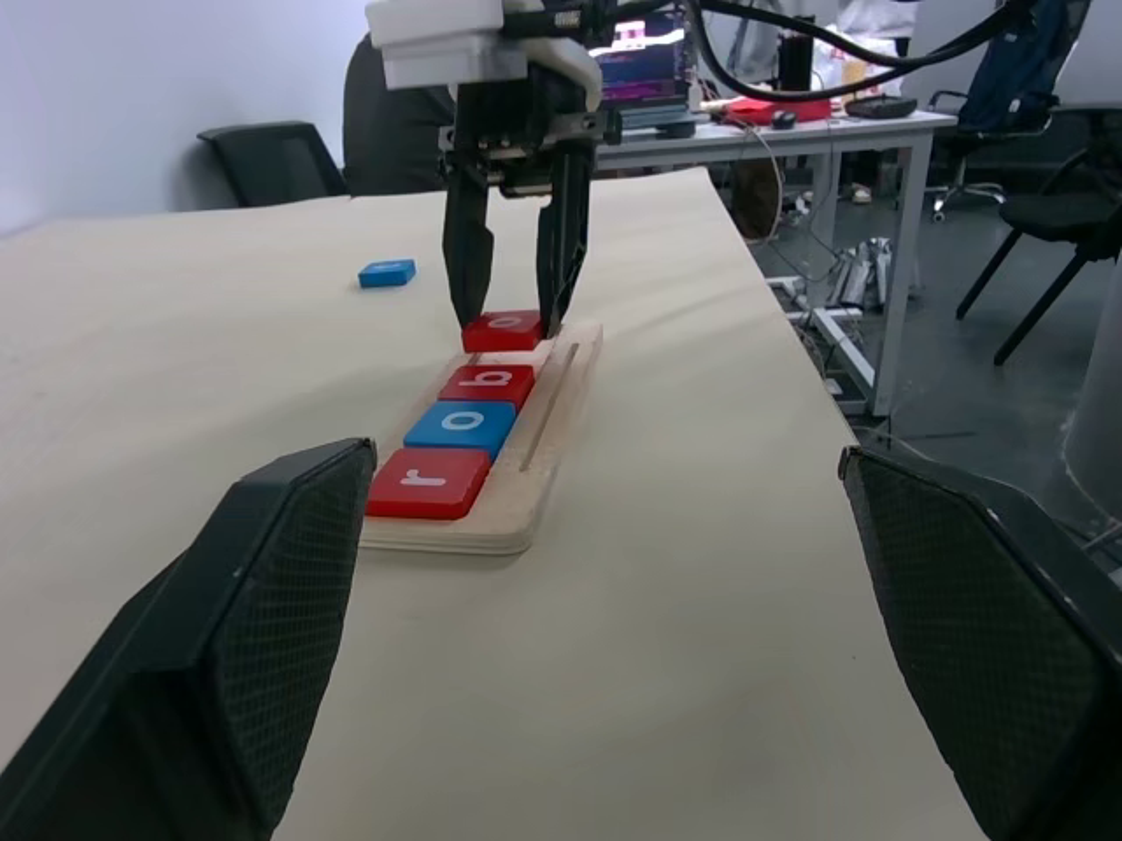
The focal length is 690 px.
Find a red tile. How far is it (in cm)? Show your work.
Pixel: (509, 384)
Edges: (452, 378), (530, 389)
Size in the image = √((530 - 452)² + (389 - 378)²) = 79 px
Physical size ≈ 3.0 cm
Depth = focal length · physical size / size in the image = 690 · 3.0 / 79 = 26.2 cm
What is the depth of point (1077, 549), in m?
0.066
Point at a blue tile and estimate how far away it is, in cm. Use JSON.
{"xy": [468, 424], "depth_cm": 22.8}
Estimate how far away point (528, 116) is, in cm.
25.4
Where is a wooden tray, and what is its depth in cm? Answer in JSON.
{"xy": [500, 526], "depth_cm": 18.2}
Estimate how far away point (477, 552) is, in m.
0.182
